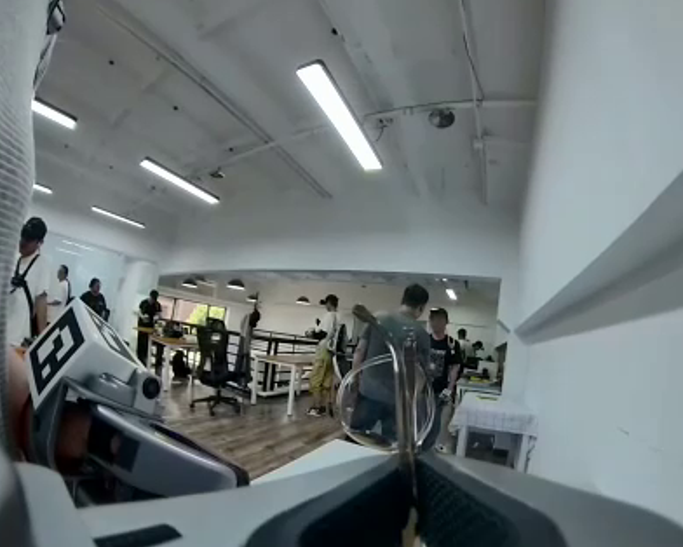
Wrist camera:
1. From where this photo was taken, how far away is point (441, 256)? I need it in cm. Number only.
326
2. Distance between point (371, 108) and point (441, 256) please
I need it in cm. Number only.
190
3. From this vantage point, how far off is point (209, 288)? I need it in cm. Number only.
670
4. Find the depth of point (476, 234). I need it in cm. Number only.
311
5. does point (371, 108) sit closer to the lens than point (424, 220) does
Yes.
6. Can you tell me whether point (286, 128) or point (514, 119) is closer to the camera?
point (514, 119)
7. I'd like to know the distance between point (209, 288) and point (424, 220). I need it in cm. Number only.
556
